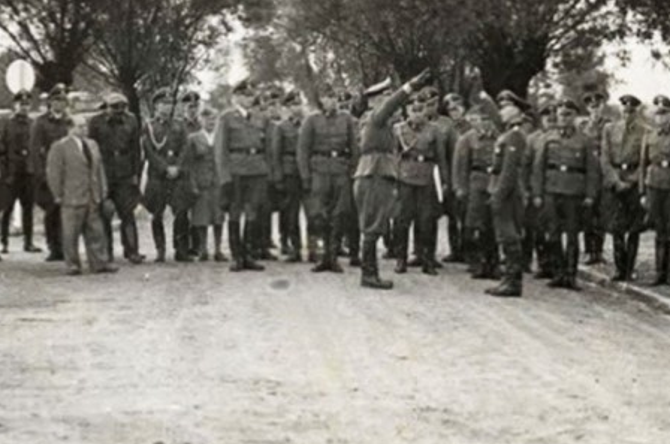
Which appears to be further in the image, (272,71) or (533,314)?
(272,71)

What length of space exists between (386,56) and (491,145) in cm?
1740

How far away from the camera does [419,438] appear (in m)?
6.73

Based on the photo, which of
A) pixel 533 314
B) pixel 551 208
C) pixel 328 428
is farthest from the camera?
pixel 551 208

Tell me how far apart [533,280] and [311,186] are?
2.48 metres

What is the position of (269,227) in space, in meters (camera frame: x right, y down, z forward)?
(-0.76, 0.07, 16.46)

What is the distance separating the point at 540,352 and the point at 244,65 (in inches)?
1489

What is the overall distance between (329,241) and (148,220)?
9.28m

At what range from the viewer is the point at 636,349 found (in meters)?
9.90

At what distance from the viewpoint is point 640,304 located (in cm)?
1317

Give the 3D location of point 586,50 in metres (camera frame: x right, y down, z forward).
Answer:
(5.37, -3.67, 30.27)

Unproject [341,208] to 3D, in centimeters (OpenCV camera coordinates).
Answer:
(7, -14, 1480)

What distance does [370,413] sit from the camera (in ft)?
23.8

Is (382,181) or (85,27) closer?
(382,181)

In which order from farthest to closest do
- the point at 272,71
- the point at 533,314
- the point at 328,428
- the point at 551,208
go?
the point at 272,71 → the point at 551,208 → the point at 533,314 → the point at 328,428

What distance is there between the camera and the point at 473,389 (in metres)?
8.00

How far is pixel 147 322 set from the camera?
1048 cm

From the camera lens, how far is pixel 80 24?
29.7 m

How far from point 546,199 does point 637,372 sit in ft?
16.5

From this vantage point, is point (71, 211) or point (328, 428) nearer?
point (328, 428)

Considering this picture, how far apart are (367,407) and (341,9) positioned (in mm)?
23049

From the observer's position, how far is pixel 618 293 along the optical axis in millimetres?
13951

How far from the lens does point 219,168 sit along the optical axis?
15221mm
